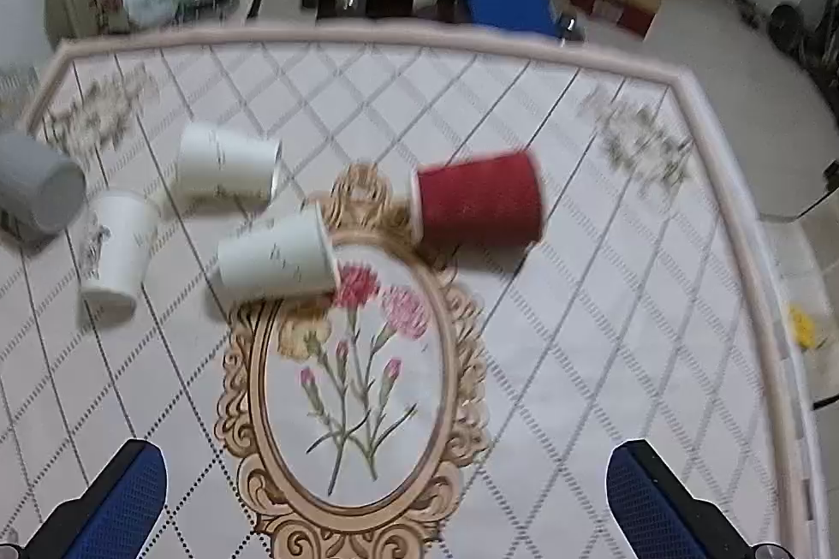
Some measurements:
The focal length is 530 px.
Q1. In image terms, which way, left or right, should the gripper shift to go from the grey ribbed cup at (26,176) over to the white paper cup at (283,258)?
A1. right

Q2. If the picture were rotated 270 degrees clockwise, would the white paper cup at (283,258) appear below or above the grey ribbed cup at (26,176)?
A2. above

